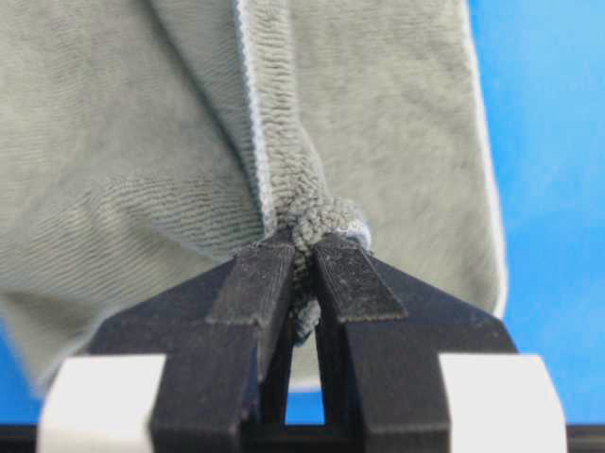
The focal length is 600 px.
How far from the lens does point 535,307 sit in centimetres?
27.4

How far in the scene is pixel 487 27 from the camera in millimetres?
282

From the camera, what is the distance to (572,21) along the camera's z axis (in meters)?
0.284

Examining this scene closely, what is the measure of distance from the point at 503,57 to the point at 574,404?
0.163 meters

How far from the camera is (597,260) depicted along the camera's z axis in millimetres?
274

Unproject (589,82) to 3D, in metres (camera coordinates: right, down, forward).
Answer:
(0.139, -0.066, 0.280)

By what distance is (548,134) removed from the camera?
27.8 cm

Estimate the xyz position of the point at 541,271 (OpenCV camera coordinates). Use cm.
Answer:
(11.4, 2.2, 27.4)

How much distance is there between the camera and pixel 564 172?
0.908 feet

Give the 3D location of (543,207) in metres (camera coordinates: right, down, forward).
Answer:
(0.116, -0.007, 0.276)

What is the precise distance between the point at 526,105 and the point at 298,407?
175 millimetres

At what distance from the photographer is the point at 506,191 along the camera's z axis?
277 mm

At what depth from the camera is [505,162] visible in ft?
0.910

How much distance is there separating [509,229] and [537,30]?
0.314 feet

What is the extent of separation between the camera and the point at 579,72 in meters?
0.280

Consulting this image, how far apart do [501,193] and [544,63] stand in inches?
2.56

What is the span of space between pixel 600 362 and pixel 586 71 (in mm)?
135
